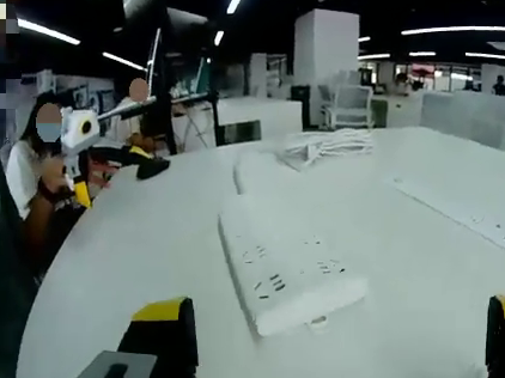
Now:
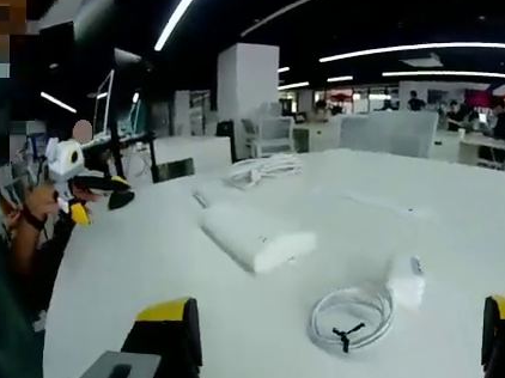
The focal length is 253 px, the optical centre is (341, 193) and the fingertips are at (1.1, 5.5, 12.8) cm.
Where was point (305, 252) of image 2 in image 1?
[347, 304]
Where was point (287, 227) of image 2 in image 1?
[329, 253]
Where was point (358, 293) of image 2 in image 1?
out of view
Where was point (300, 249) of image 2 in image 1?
[339, 300]
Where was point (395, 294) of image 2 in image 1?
out of view
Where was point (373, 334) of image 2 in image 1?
out of view
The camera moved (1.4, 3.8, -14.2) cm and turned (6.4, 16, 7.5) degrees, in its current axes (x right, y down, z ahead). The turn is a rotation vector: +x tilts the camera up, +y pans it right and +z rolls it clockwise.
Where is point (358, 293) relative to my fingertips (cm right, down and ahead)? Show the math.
Match in image 1: out of view, so can't triangulate
Estimated depth ~ 22.8 cm
Right of the camera ~ 1.6 cm
Down from the camera ~ 9.6 cm
Offset = (right, down, depth) - fingertips = (1.6, 9.6, 22.8) - (1.1, 5.5, 12.8) = (0.5, 4.1, 10.0) cm
If I closed now, would that point be between the fingertips? no
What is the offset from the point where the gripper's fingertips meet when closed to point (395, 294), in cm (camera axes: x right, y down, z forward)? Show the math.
Match in image 1: out of view, so can't triangulate
Estimated depth ~ 21.1 cm
Right of the camera ~ 4.9 cm
Down from the camera ~ 9.1 cm
Offset = (right, down, depth) - fingertips = (4.9, 9.1, 21.1) - (1.1, 5.5, 12.8) = (3.8, 3.6, 8.3) cm
If I closed now, would that point be between the fingertips? no
